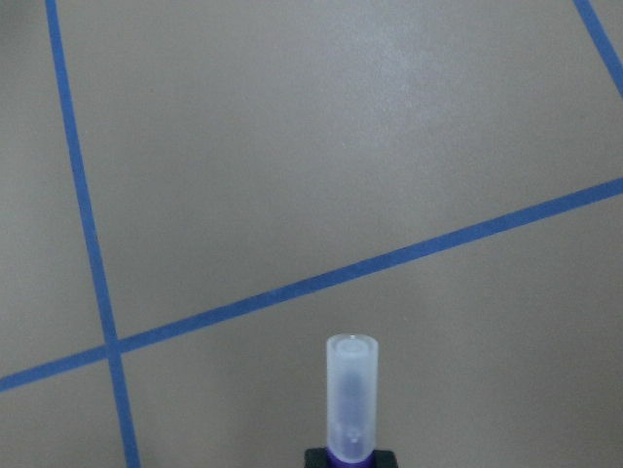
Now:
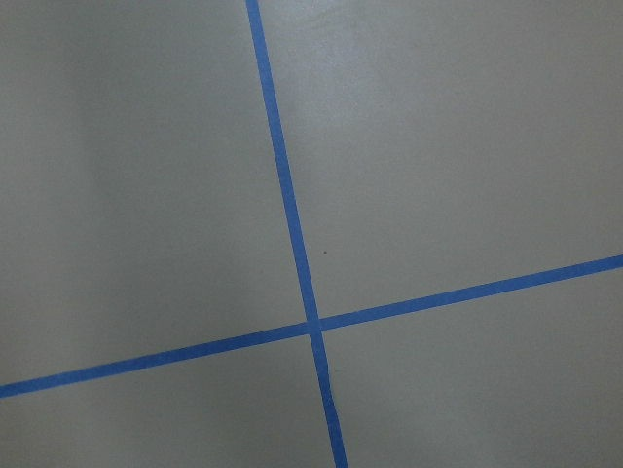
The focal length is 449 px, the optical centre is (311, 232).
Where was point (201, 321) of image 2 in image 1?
[517, 184]
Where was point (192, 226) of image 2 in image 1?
[484, 83]
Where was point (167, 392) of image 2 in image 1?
[490, 272]
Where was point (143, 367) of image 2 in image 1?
[454, 246]
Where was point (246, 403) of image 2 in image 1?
[597, 275]
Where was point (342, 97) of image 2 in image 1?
out of view
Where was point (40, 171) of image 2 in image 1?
[305, 56]
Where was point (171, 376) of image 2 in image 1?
[492, 253]
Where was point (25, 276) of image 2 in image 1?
[301, 163]
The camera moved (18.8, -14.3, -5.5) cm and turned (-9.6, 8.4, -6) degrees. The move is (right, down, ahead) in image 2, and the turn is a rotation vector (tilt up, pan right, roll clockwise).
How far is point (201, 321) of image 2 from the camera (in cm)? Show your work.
Match in image 1: (517, 184)
Lens distortion: small
With the camera's turn undone = (517, 184) rotated by (9.6, -8.4, 6) degrees = (454, 129)
Disparity in x = 454 − 201 = 253 px
Pixels from centre = 454 − 311 = 143 px
Depth = (focal length × move right − pixels from centre × move ahead) / disparity = (449 × 18.8 − 143 × (-5.5)) / 253 = (8441.2 − (-786.5)) / 253 = 9227.7 / 253 = 36.5 cm
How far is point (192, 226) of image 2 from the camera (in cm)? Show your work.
Match in image 1: (484, 83)
Lens distortion: small
With the camera's turn undone = (484, 83) rotated by (9.6, -8.4, 6) degrees = (440, 20)
Disparity in x = 440 − 192 = 248 px
Pixels from centre = 440 − 311 = 129 px
Depth = (focal length × move right − pixels from centre × move ahead) / disparity = (449 × 18.8 − 129 × (-5.5)) / 248 = (8441.2 − (-709.5)) / 248 = 9150.7 / 248 = 36.9 cm
